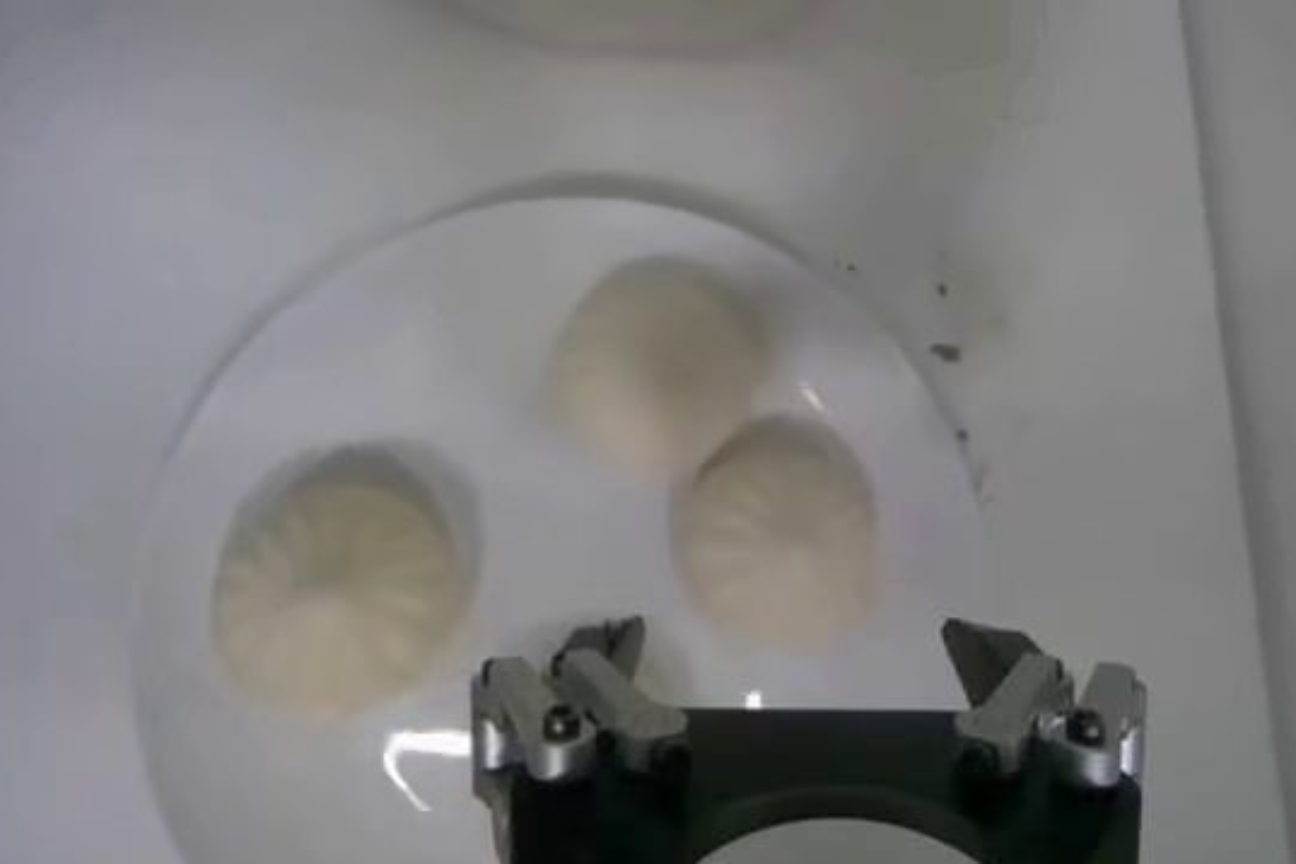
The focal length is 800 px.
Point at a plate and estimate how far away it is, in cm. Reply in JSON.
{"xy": [394, 365], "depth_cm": 30.4}
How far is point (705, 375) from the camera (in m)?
0.328
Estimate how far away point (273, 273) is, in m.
0.315
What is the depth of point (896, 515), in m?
0.339
